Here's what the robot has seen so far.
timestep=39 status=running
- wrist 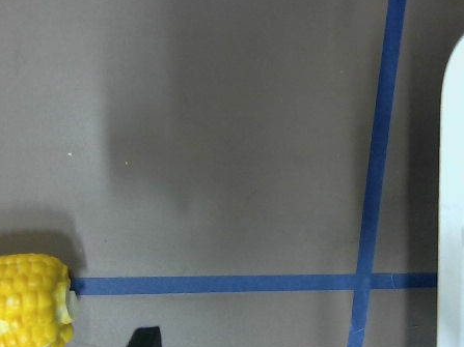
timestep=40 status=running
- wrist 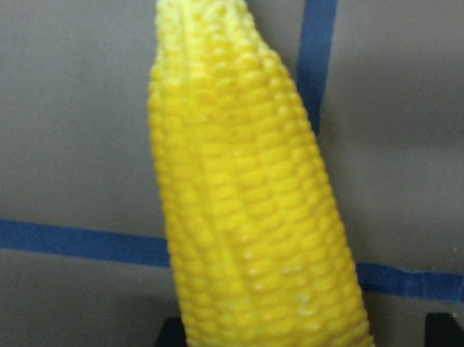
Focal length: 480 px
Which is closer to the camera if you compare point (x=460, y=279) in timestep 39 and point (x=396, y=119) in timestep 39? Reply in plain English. Point (x=460, y=279) in timestep 39 is the nearer one.
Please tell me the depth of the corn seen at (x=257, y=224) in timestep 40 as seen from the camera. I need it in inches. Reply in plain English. About 4.4 in from the camera.
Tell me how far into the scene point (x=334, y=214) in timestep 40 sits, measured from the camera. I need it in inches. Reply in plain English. I'd estimate 4.8 in.
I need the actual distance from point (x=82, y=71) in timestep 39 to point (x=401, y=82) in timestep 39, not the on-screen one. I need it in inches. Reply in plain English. They're about 6.4 in apart.
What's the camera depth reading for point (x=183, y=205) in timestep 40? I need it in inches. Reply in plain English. Around 4.6 in.
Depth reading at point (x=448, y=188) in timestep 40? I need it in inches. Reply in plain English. Its depth is about 6.0 in.
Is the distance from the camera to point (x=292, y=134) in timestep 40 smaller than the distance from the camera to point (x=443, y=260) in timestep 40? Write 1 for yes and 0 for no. 1
